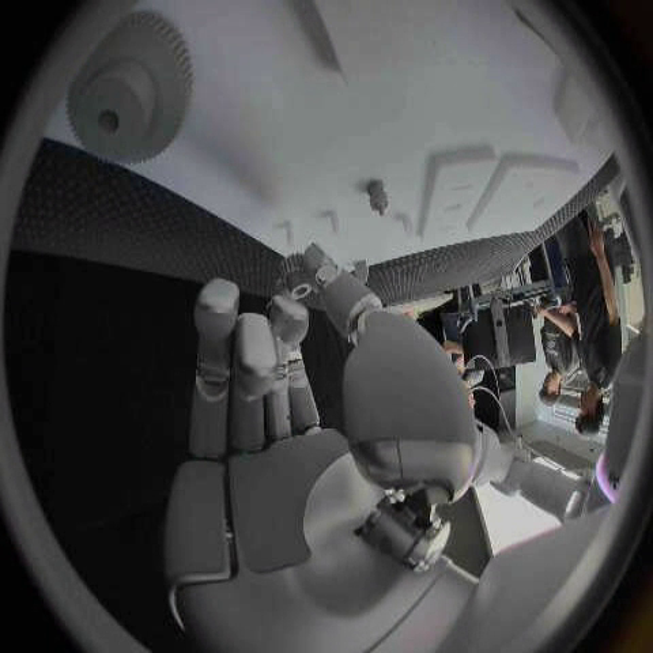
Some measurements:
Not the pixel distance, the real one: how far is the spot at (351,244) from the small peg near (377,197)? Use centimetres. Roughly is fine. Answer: Looks like 9 cm.
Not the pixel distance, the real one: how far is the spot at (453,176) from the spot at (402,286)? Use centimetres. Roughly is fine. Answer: Looks like 36 cm.
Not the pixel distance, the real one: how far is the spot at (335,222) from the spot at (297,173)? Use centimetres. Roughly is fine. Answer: Looks like 5 cm.
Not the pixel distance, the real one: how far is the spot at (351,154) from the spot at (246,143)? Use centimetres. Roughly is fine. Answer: Looks like 6 cm.
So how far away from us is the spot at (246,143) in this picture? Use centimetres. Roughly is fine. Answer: 7 cm or so.
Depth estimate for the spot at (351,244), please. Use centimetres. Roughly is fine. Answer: Estimated at 20 cm.
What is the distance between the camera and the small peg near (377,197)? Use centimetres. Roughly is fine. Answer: 11 cm from the camera.
